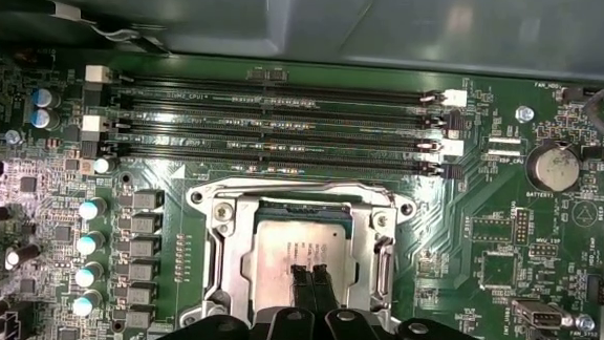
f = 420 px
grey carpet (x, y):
Grey carpet not found.
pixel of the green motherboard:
500,232
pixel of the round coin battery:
552,166
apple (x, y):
Apple not found.
